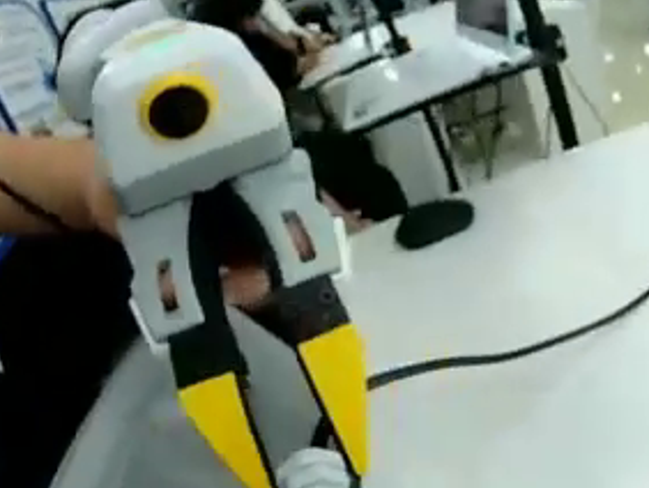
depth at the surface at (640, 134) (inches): 22
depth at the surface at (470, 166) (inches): 95
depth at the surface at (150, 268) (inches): 7
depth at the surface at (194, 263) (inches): 7
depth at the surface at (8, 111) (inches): 63
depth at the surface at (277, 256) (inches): 7
